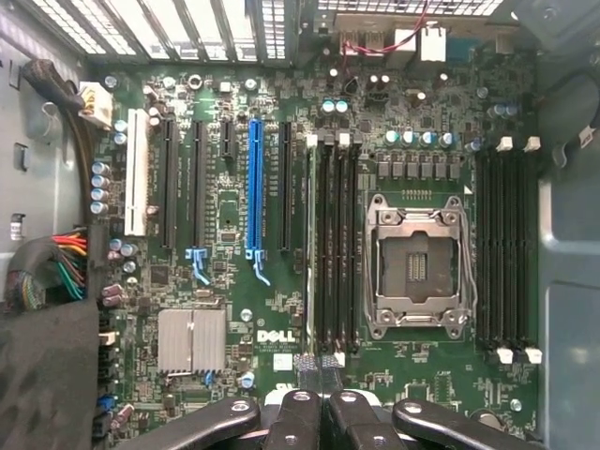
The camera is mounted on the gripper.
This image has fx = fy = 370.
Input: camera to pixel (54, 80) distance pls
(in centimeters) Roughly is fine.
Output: Estimated at 21 cm.
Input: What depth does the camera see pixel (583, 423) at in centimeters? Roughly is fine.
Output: I'd say 23 cm.
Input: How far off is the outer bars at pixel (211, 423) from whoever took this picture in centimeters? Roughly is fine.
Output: About 8 cm.
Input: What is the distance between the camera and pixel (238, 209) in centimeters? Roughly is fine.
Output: It's roughly 26 cm from the lens.
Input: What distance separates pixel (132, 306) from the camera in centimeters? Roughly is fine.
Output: Its depth is about 26 cm.
